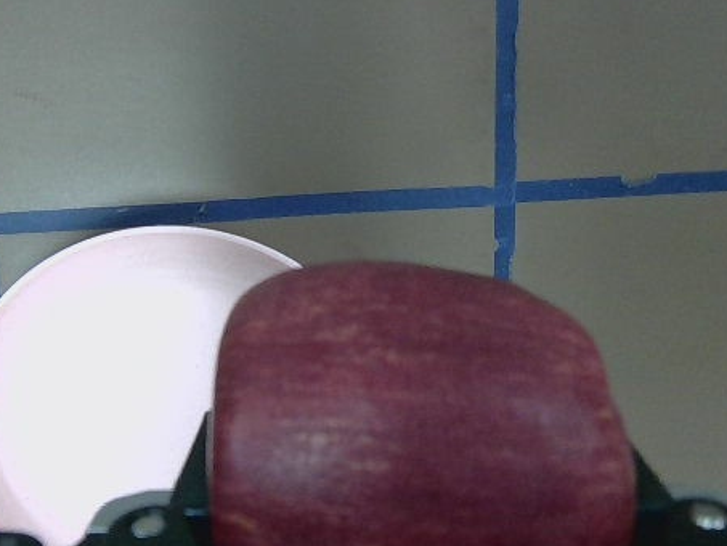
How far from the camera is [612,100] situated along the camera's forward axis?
343 millimetres

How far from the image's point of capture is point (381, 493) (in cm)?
11.3

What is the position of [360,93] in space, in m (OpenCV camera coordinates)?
(-0.001, -0.080, 0.335)

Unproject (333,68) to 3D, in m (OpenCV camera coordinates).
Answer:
(-0.014, -0.091, 0.331)

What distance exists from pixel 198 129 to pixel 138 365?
0.12 meters

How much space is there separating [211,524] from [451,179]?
25.1 centimetres

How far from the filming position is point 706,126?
0.35 meters

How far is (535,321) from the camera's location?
13.6 cm

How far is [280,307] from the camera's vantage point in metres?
0.14

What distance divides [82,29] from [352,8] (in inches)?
4.59

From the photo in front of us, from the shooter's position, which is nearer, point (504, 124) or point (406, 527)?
point (406, 527)

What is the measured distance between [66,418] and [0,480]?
0.134 ft

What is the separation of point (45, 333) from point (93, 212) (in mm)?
59

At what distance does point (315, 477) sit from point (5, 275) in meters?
0.28

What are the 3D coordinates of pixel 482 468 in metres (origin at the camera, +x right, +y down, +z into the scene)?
(0.018, 0.030, 0.116)

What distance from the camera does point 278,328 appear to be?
134 mm

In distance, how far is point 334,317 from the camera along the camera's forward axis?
13.3cm

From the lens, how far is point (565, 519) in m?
0.12

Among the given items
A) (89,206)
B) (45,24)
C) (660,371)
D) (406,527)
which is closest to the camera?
(406,527)

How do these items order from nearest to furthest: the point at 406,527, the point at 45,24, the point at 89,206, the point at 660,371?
1. the point at 406,527
2. the point at 45,24
3. the point at 89,206
4. the point at 660,371

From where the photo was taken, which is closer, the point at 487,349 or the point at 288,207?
the point at 487,349

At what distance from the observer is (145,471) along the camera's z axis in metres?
0.37

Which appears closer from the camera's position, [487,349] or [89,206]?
[487,349]
